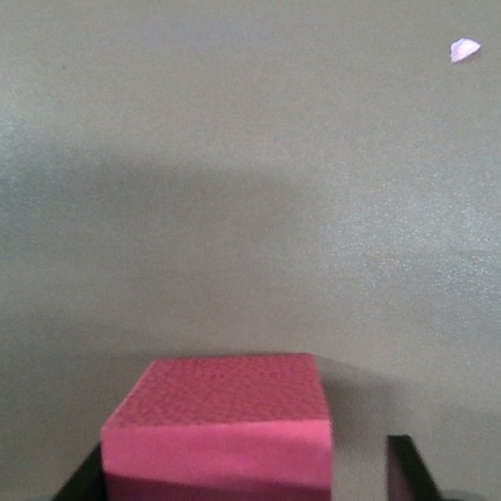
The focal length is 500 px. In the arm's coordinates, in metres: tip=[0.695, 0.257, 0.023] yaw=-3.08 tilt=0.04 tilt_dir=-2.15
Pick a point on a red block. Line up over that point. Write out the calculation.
Red block: pixel (222, 469)
Where the gripper would land: (257, 447)
Offset right in the picture: about -0.007 m
Offset up in the picture: about 0.011 m (measured in the arm's xy plane; from this camera angle, the point appears below the landing spot)
Picture right, in the arm's axes = (cos(yaw), sin(yaw)) = (cos(-3.08), sin(-3.08)) = (-0.998, -0.062)
Picture up, in the arm's axes = (-sin(yaw), cos(yaw)) = (0.062, -0.998)
Move = offset right * picture right + offset up * picture up = -0.007 * (-0.998, -0.062) + 0.011 * (0.062, -0.998) = (0.008, -0.011) m
Target = tip + move = (0.695, 0.257) + (0.008, -0.011) = (0.703, 0.246) m
Length of the move = sqrt(0.008^2 + (-0.011)^2) = 0.014 m
Already lined up (within 0.02 m)? 0.014 < 0.02, so yes
